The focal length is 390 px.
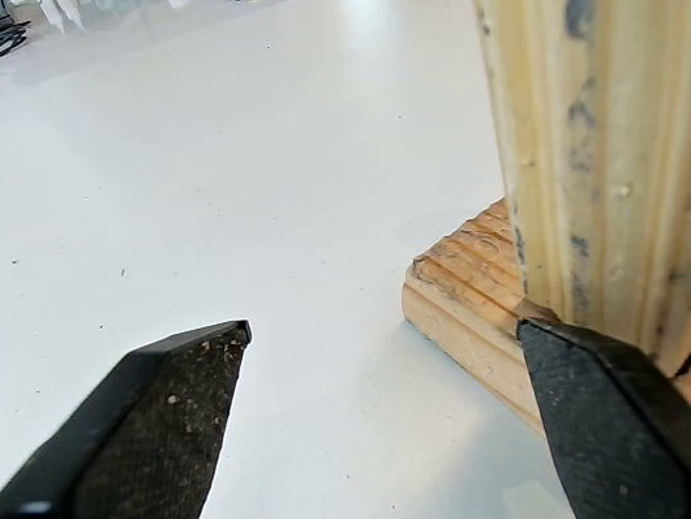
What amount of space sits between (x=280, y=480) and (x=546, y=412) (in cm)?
7.7

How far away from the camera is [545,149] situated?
73mm

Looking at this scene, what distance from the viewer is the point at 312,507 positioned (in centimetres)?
10.3

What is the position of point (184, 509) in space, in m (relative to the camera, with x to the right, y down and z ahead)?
(-0.028, 0.044, 0.067)

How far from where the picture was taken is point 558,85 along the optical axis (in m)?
0.065

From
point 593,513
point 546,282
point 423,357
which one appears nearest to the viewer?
point 593,513

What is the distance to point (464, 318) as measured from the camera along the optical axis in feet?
0.369

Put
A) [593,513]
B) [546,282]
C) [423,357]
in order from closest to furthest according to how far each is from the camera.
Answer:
[593,513], [546,282], [423,357]

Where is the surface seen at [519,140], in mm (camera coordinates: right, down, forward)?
(34, -23, 77)

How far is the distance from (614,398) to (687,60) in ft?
0.158

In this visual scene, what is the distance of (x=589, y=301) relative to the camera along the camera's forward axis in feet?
0.276

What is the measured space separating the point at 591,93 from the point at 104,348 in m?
0.176

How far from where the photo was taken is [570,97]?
64 millimetres

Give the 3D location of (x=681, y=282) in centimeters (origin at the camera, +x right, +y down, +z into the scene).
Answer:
(6.4, 0.4, 7.1)

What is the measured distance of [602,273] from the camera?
0.261 ft

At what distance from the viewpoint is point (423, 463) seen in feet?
0.352

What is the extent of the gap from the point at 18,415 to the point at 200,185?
0.480 ft

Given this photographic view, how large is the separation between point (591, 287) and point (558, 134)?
3.5 cm

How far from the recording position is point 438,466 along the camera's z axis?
10.6 centimetres

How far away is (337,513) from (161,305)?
11.6 centimetres

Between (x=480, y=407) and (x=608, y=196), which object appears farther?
(x=480, y=407)

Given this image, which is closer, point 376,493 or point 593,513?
point 593,513

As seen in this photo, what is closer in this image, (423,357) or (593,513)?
(593,513)
